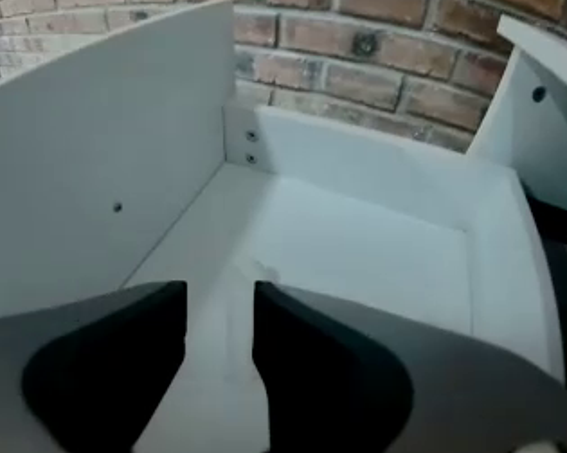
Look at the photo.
I want to know how far the spot at pixel 456,26 is from the camera. Answer: roughly 26.3cm
dist the spot at pixel 357,31 to the spot at pixel 159,133? Answer: roughly 29.7cm
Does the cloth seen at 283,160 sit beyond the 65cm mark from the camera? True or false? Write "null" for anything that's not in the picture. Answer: null
Tell me the depth offset from the open desk drawer seen at 366,216 to the spot at pixel 26,56. Write "null" for anything that's not in the picture. Answer: roughly 19.6cm
